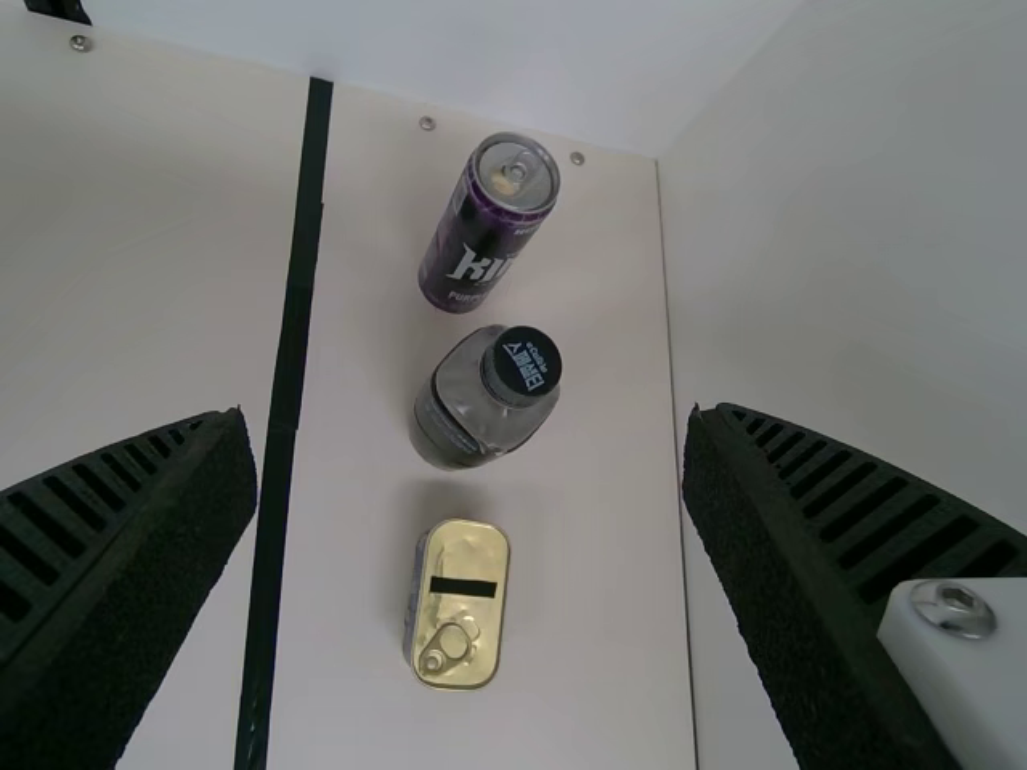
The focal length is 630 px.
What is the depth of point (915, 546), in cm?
7.2
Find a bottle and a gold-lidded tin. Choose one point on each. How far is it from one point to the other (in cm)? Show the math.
Bottle: at (490, 393), depth: about 32.5 cm
Gold-lidded tin: at (461, 565), depth: about 40.0 cm
Offset across the image: about 11.2 cm
Depth offset = 40.0 - 32.5 = 7.5 cm
Distance = sqrt(offset across the image^2 + depth offset^2) = sqrt(11.2^2 + 7.5^2) = 13.5 cm
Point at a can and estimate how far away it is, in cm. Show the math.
Pixel: (507, 188)
Edges: (449, 205), (525, 243)
Apparent span = sqrt((525 - 449)^2 + (243 - 205)^2) = 85 px
Real span: about 5.2 cm
Distance from the camera = focal length * real span / apparent span = 630 * 5.2 / 85 = 38.5 cm
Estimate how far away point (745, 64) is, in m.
0.500
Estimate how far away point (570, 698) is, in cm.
44.4
